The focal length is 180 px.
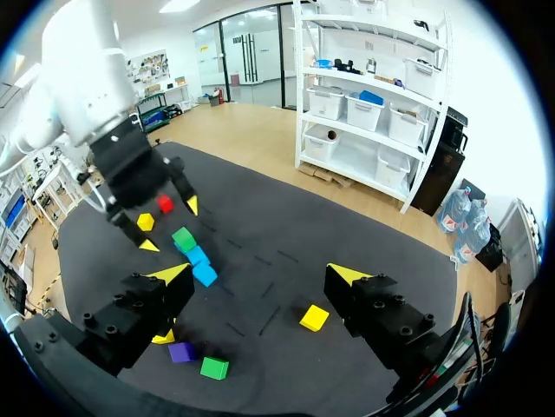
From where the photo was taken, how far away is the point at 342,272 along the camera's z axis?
88 millimetres

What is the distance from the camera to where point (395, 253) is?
0.983 ft

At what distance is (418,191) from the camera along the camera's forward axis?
1.111 meters

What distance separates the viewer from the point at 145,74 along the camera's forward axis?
2254 mm

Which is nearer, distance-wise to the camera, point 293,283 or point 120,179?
point 120,179

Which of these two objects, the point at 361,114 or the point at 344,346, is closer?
the point at 344,346

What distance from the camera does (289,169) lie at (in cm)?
166.5

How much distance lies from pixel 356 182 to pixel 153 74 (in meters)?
3.874

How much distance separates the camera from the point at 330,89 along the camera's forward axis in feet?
3.908

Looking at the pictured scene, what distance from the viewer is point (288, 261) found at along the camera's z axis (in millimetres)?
317

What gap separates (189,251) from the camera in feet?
1.006

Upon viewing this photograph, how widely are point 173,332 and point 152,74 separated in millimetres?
3995

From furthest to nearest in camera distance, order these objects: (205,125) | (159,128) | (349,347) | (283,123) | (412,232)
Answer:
(159,128), (205,125), (283,123), (412,232), (349,347)

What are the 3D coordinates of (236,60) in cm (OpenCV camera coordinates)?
(-57.6, -273.3, 271.5)

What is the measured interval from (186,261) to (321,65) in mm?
1443

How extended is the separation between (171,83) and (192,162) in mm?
3564

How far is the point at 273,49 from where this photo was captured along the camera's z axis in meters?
2.295

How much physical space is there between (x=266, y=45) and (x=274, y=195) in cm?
325.8

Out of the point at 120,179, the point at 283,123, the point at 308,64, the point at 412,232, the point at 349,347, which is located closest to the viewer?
the point at 120,179

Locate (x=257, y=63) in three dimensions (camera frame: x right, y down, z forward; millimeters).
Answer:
(-150, -2506, 2623)

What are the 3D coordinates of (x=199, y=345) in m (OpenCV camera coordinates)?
(-0.106, 0.224, 0.209)

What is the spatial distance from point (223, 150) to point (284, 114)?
1.403 meters

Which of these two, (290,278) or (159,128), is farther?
(159,128)
